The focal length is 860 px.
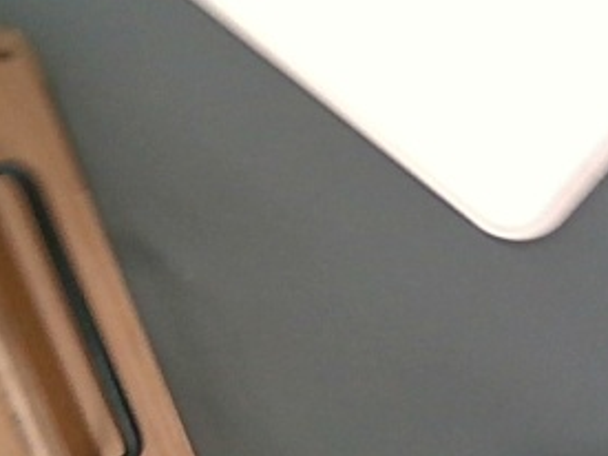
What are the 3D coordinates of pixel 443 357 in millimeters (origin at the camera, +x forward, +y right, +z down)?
(544, 90, 84)

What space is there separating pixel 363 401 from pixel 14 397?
9.00 inches

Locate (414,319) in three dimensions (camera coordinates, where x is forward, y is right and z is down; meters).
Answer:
(0.543, 0.071, 0.059)

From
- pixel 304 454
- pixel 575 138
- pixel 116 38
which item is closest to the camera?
pixel 575 138

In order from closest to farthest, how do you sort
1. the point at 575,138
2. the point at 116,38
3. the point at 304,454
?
the point at 575,138
the point at 116,38
the point at 304,454

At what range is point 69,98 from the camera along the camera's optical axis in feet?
1.807

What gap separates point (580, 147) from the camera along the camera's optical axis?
505 millimetres

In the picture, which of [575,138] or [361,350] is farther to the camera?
[361,350]

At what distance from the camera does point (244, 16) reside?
1.710ft

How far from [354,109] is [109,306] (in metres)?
0.194

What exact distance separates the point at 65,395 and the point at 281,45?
235 mm

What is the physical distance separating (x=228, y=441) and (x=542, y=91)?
0.308 meters

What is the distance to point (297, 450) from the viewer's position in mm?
573

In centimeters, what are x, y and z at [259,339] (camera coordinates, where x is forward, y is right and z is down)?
(56.2, -2.8, 7.3)

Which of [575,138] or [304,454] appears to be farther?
[304,454]

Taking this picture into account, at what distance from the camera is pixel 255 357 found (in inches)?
22.25

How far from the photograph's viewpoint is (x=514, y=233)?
52.0 cm

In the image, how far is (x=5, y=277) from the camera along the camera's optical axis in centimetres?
43.4

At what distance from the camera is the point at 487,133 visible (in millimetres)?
512

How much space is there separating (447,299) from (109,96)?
0.247 m

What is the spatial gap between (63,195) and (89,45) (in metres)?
0.095

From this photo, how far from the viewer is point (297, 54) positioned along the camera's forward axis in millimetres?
521

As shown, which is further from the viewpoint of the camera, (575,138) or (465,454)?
(465,454)
